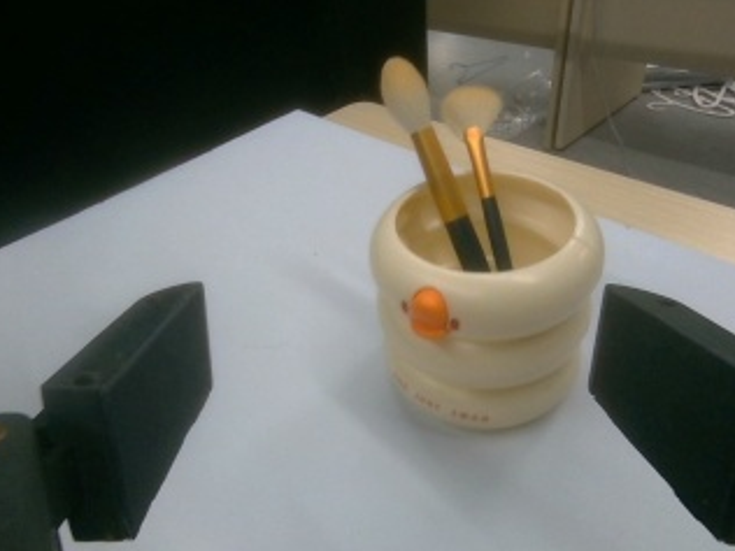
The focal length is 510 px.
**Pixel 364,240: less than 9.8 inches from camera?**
no

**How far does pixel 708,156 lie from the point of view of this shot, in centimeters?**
163 centimeters

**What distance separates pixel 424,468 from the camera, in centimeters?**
24 centimeters

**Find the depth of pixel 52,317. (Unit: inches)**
14 inches

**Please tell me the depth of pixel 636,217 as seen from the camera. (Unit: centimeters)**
41 centimeters

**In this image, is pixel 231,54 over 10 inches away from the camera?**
yes

